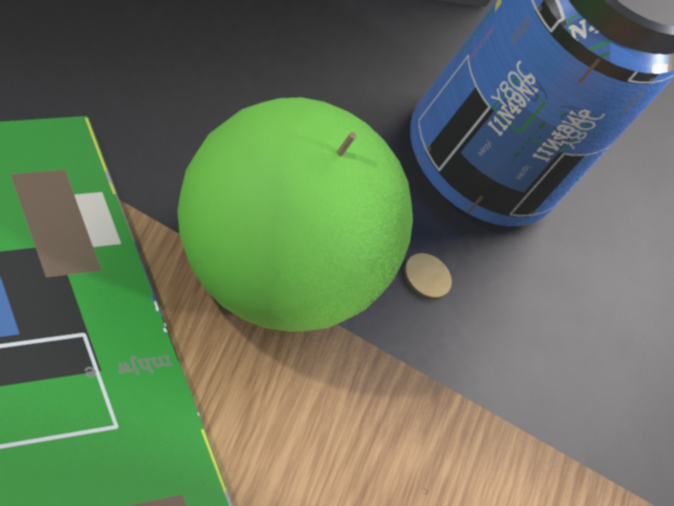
The range from the camera to the coin at pixel (427, 276) is 66.8 cm.
In this image, the depth of pixel (469, 167) is roughly 67.3 cm.
Pixel (58, 287) has a depth from the camera of 58.6 cm.
